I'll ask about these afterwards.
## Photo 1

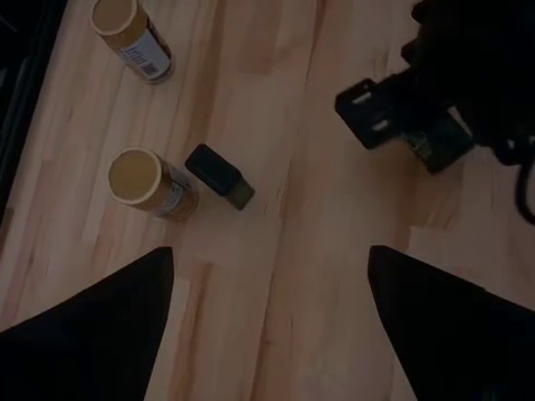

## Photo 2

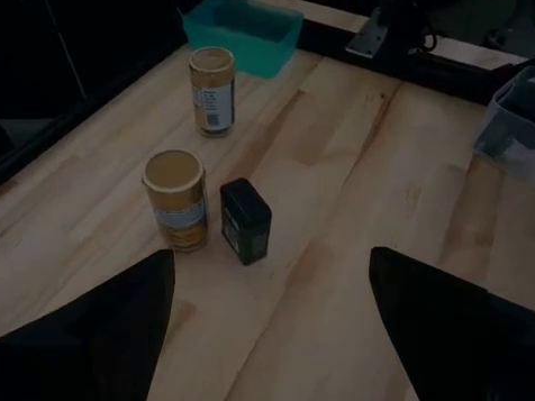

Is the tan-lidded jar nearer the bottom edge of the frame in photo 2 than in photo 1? no
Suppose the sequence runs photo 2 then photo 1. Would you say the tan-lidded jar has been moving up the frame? no
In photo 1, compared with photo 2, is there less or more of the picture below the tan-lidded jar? less
